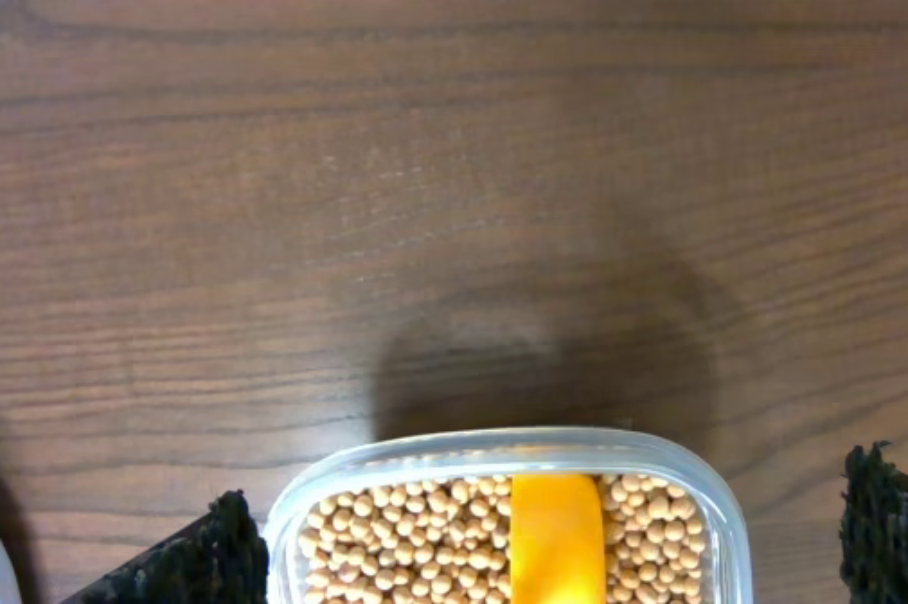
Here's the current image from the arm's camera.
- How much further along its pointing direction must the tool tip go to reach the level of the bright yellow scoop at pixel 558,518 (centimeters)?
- 7.3 cm forward.
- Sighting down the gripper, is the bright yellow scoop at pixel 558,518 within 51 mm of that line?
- No
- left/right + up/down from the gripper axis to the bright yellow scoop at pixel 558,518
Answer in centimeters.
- 0.9 cm right, 6.6 cm down.
